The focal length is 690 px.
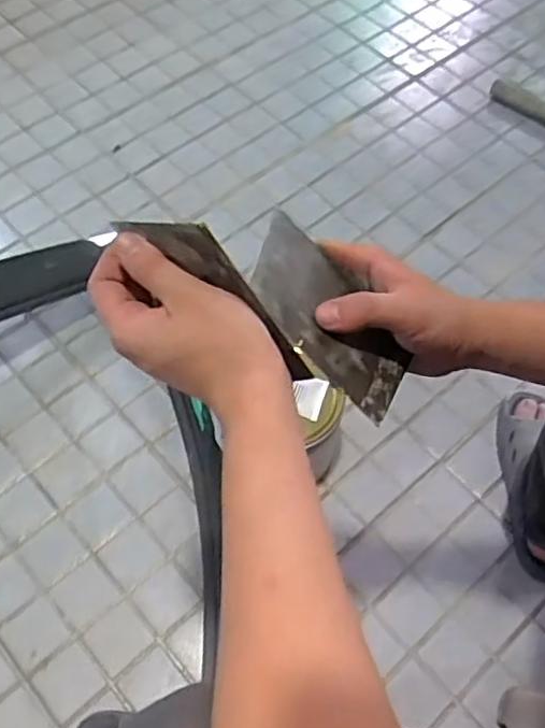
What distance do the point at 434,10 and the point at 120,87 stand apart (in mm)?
914

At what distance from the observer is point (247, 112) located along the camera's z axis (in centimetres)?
153.2

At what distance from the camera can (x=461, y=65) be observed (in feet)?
5.68

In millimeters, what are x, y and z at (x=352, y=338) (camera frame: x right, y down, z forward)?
(50, -16, 438)

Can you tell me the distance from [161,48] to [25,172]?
495mm

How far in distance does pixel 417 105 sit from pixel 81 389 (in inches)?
41.23

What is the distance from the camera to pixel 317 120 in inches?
60.25

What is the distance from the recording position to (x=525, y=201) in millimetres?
1418

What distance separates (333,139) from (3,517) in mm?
1014

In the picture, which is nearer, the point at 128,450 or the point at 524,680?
the point at 524,680

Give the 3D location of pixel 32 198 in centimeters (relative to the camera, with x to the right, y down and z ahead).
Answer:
(-45.6, -31.5, 133.8)

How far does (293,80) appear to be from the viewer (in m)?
1.63

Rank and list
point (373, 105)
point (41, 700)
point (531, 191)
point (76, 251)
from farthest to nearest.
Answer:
point (373, 105)
point (531, 191)
point (76, 251)
point (41, 700)

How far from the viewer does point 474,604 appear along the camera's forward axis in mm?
950

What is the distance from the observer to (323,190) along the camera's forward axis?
1.41 m

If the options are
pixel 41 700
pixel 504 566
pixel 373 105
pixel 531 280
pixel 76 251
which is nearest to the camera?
pixel 41 700

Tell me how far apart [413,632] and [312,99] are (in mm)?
1155

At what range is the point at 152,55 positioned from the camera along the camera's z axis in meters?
1.65

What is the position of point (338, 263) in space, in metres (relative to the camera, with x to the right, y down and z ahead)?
(0.043, -0.066, 0.458)

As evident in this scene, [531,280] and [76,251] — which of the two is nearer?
[76,251]

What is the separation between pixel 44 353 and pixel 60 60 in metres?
0.86

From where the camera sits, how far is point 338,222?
4.483ft

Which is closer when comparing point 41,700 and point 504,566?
point 41,700
